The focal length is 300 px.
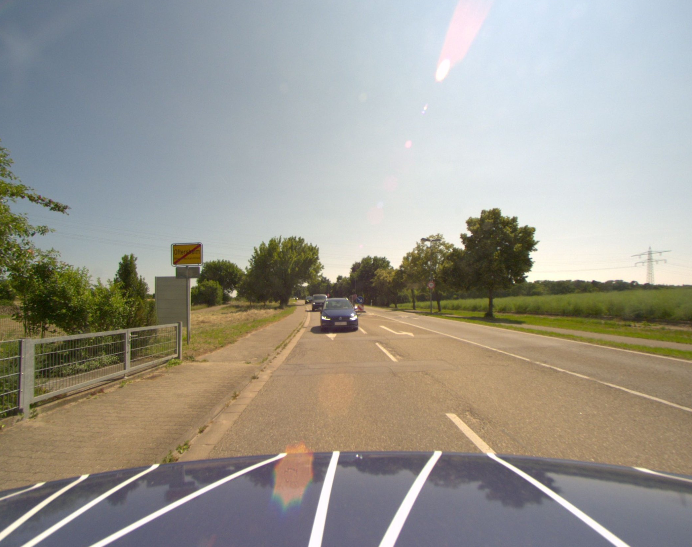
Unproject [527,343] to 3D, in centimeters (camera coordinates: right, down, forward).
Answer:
(596, 232, 994)

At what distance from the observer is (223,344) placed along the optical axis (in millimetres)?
9749

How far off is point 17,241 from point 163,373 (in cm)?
385

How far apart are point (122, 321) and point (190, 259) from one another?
2.56 meters

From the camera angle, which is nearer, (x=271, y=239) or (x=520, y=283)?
(x=520, y=283)

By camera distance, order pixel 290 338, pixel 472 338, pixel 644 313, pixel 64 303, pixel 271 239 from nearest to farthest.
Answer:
1. pixel 64 303
2. pixel 472 338
3. pixel 290 338
4. pixel 644 313
5. pixel 271 239

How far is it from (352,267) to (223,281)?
34.1 m

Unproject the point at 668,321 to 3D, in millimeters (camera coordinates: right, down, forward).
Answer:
(17756, 2677, 17035)

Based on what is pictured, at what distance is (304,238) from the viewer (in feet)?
187

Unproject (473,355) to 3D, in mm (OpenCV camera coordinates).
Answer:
(3452, 2252, 8149)

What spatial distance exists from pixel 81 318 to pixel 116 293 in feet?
3.26

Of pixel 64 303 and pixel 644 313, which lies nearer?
pixel 64 303

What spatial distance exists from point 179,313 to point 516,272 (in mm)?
22462

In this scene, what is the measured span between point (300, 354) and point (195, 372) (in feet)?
10.1

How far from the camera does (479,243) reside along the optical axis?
2487cm

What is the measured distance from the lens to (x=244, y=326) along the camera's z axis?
16.6 meters

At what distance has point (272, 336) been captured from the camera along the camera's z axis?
12.7 metres

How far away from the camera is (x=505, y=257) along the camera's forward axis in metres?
23.6

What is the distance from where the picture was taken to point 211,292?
68424mm

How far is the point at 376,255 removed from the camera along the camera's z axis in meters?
67.3

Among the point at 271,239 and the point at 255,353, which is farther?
the point at 271,239

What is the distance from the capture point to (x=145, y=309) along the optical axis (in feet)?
23.9

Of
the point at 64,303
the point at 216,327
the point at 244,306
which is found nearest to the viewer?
the point at 64,303
